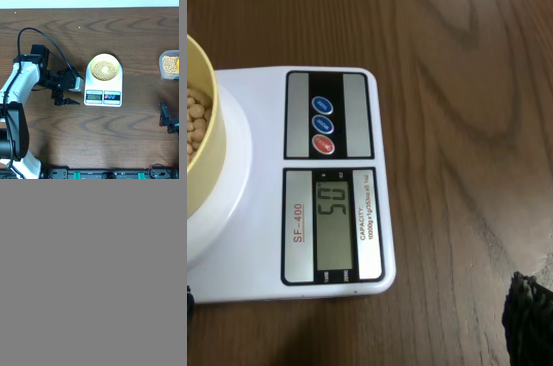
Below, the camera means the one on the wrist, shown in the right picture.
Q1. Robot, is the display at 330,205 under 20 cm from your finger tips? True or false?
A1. true

